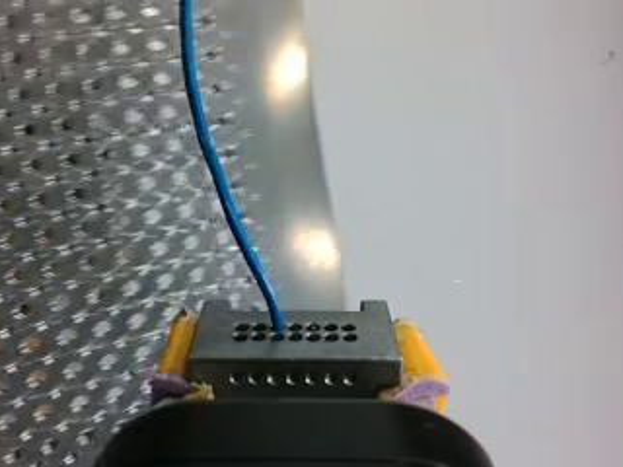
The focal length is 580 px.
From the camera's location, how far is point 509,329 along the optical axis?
432 millimetres

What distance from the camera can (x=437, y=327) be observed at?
415 mm

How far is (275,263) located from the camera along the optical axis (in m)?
0.370

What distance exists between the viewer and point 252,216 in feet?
1.202

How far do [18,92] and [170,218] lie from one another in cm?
10.9

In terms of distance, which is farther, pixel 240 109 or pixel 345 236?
pixel 345 236

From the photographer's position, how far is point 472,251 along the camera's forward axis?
1.386ft

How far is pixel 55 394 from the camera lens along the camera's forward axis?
0.333m

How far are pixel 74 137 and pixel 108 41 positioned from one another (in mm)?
59

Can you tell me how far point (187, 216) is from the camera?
0.354m

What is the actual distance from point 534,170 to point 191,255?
25.7 cm

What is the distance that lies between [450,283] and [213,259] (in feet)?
0.559

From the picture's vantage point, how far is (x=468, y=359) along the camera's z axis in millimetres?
423

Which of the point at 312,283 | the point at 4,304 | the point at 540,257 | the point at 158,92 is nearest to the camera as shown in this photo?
the point at 4,304

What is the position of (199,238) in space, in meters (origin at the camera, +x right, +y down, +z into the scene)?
(-0.069, 0.003, 0.356)

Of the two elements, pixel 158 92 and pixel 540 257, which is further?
pixel 540 257

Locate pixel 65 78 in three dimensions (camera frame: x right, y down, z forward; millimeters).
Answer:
(-141, -89, 334)
